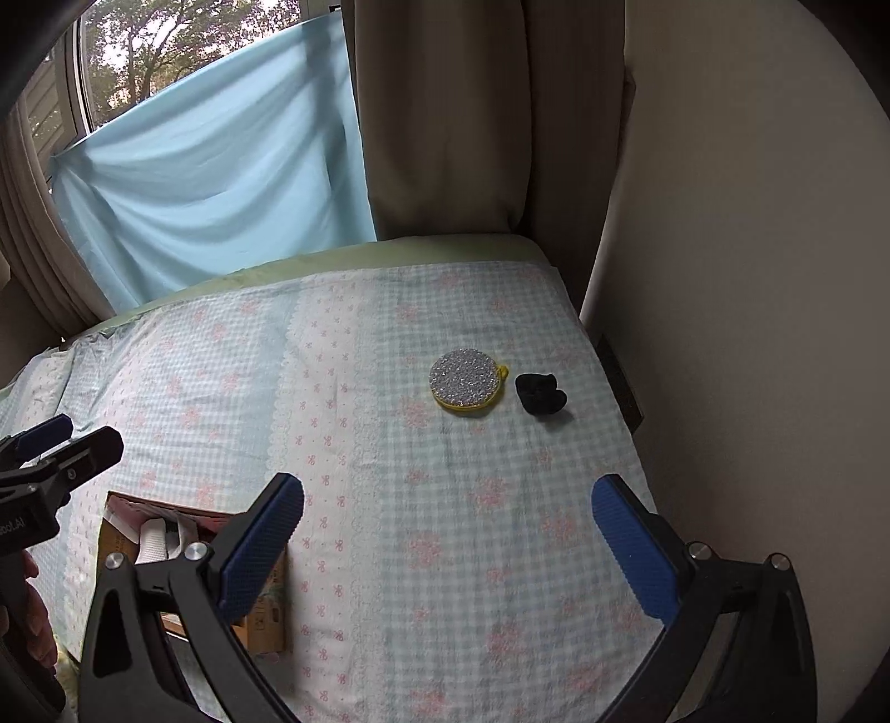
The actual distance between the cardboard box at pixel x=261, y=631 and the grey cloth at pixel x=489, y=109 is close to eight hundred sixty-four millimetres.
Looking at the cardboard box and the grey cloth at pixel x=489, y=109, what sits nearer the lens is the cardboard box.
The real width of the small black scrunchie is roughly sixty-two millimetres.
